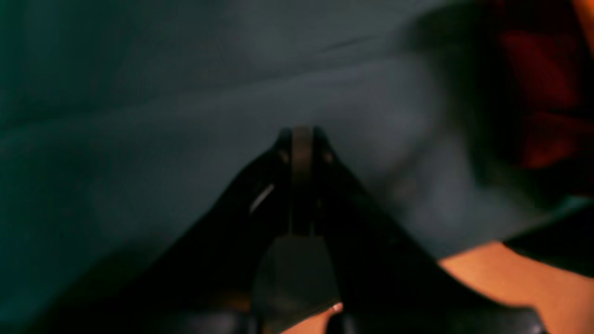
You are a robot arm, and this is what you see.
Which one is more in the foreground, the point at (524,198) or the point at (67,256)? the point at (67,256)
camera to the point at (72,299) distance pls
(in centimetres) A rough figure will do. 16 cm
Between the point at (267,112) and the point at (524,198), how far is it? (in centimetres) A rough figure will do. 21 cm
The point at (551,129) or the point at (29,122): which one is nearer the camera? the point at (29,122)
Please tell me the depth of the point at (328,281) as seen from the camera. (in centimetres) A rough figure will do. 18 cm
